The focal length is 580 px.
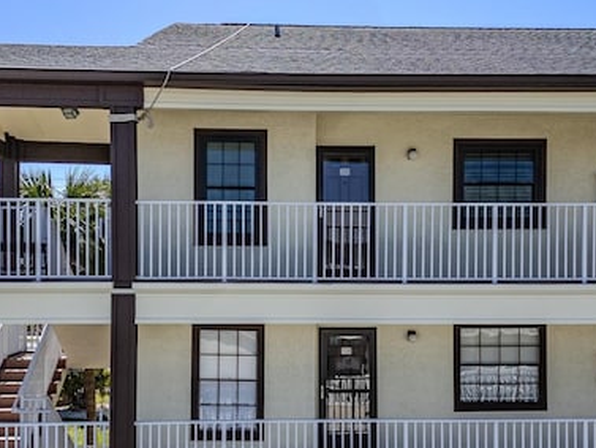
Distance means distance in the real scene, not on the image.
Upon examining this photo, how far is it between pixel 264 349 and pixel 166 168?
321 centimetres

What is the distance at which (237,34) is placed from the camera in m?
11.4

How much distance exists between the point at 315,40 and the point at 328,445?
23.6ft

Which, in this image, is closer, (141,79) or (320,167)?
(141,79)

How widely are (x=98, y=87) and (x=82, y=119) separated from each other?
2806 millimetres

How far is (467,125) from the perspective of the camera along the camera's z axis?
9503mm

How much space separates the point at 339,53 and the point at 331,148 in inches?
57.1

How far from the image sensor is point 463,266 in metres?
9.30

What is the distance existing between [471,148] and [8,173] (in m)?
8.53

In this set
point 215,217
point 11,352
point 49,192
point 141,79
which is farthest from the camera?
point 49,192

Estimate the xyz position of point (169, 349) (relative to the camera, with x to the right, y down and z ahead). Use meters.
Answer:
(-1.99, 1.95, 8.81)

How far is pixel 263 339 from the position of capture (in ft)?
29.2

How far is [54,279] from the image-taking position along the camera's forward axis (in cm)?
735

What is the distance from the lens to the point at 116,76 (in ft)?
23.8

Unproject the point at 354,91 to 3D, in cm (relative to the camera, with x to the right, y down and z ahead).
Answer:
(73, -170, 765)

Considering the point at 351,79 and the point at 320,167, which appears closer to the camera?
the point at 351,79

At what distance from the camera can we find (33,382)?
371 inches

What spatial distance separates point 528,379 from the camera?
9229 millimetres

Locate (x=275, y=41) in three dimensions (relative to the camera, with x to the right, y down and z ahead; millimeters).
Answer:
(-396, -3180, 10496)

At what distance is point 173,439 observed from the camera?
28.4 ft

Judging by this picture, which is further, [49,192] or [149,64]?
[49,192]

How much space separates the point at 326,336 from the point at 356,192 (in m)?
2.37

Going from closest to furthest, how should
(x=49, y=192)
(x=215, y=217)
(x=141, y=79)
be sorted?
(x=141, y=79) < (x=215, y=217) < (x=49, y=192)
